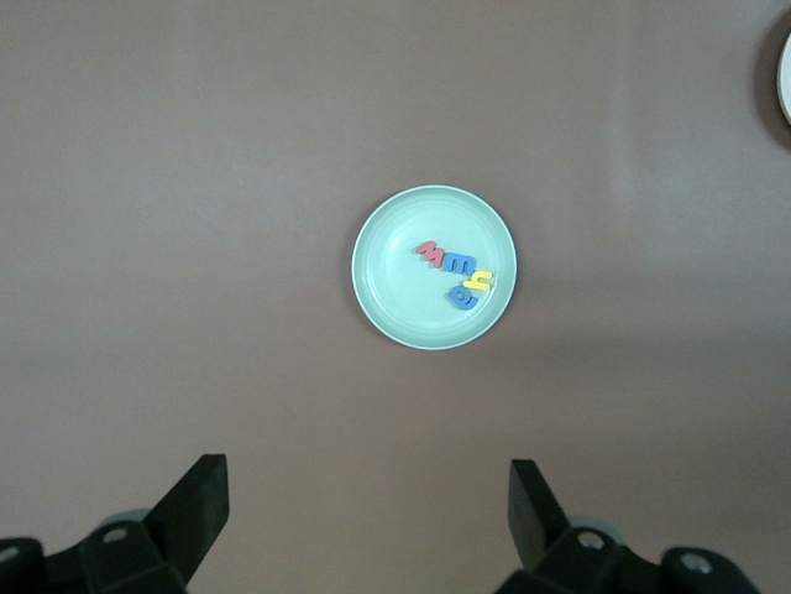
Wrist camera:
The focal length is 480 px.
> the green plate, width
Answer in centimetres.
20.1 cm
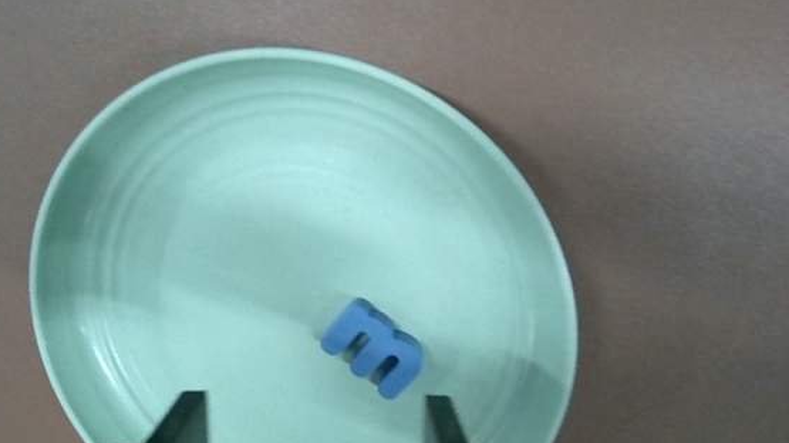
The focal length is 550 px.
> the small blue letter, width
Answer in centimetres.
2.6 cm
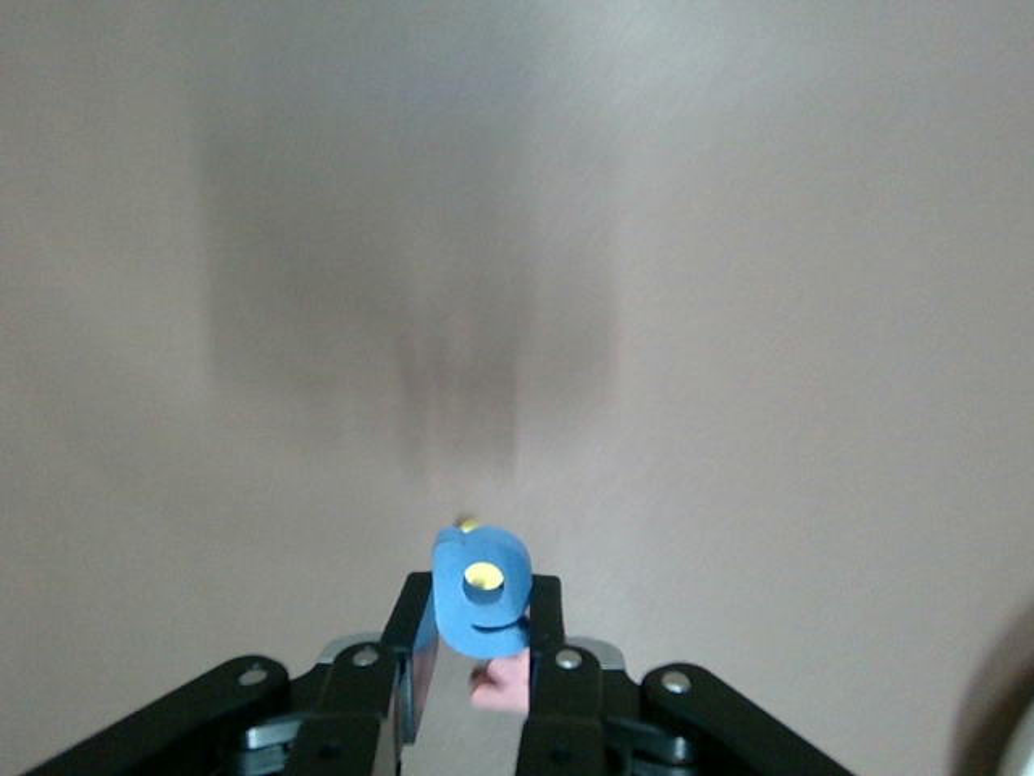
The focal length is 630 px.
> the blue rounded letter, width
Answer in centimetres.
2.3 cm
